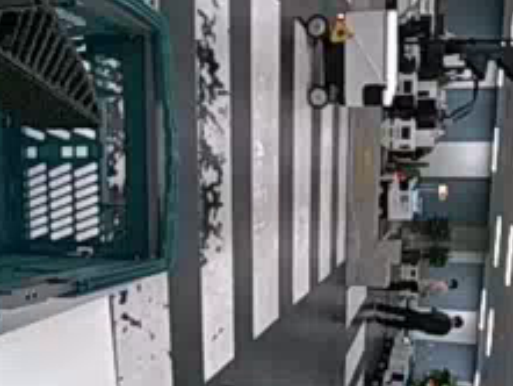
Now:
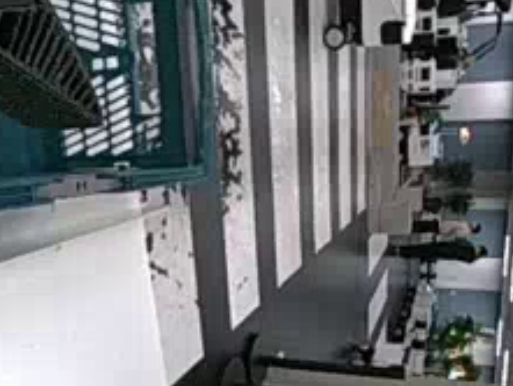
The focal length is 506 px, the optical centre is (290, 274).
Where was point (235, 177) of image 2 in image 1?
[215, 229]
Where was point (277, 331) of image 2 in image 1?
[251, 383]
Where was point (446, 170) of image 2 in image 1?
[425, 225]
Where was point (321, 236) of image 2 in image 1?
[299, 287]
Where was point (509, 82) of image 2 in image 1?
[486, 143]
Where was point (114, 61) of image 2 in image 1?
[84, 150]
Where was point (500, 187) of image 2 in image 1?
[477, 241]
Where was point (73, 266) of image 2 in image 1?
[29, 347]
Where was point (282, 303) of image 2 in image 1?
[257, 355]
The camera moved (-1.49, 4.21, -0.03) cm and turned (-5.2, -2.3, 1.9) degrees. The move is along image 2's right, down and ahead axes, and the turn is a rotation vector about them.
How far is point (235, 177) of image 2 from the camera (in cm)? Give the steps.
Same point in image 1: (215, 229)
Lens distortion: small
With the camera's turn undone = (215, 229) rotated by (5.2, 2.3, -1.9) degrees = (233, 185)
Shift in y = 185 - 177 = 8 px, too small to triangulate
Depth by eye ≈ 265.0 cm
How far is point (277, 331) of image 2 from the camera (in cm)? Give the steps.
Same point in image 1: (251, 383)
Lens distortion: small
With the camera's turn undone = (251, 383) rotated by (5.2, 2.3, -1.9) degrees = (275, 336)
Shift in y = 336 - 331 = 5 px, too small to triangulate
Depth by eye ≈ 342.2 cm
